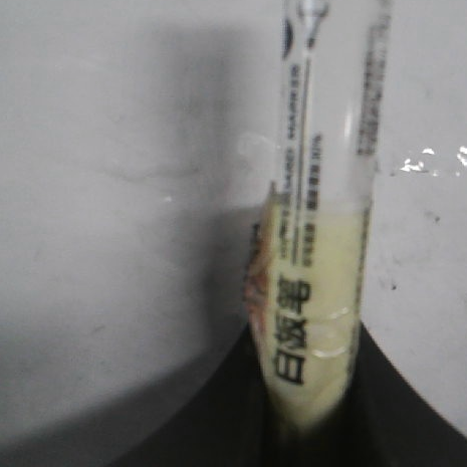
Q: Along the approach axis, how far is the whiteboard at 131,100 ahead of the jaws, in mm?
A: 9 mm
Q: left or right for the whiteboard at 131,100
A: left
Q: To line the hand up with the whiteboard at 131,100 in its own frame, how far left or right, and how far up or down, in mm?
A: left: 36 mm; up: 56 mm
